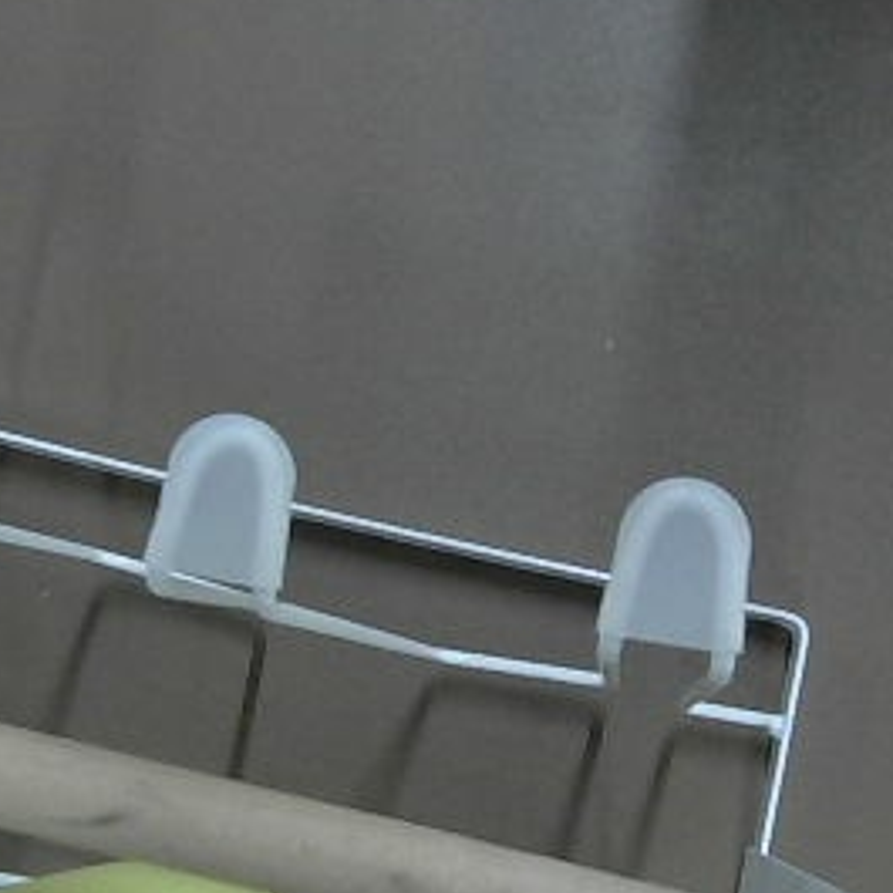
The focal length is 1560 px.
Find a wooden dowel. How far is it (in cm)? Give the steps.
Pixel: (99, 803)
Edges: (126, 855), (149, 764)
Size in the image = √((149 − 126)² + (855 − 764)²) = 94 px
True size ≈ 1.2 cm
Depth = focal length × true size ÷ size in the image = 1560 × 1.2 ÷ 94 = 19.9 cm
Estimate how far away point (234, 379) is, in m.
0.394
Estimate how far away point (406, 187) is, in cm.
39.9
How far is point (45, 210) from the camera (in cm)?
40.2
